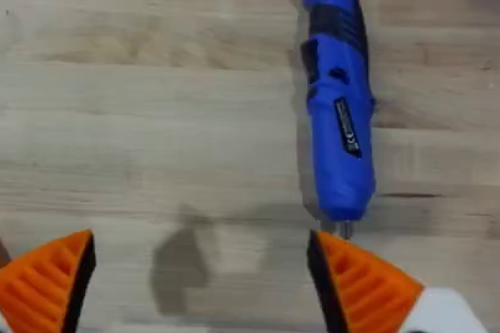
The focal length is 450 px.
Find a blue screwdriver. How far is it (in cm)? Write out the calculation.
Position in the image: (340, 102)
Opposite edges: (309, 120), (372, 114)
Apparent size = √((372 - 309)² + (120 - 114)²) = 63 px
Actual size ≈ 4.9 cm
Distance from the camera = focal length × actual size / apparent size = 450 × 4.9 / 63 = 35.0 cm
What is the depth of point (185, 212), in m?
0.394
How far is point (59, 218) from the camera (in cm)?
39.6
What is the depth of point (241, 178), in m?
0.394
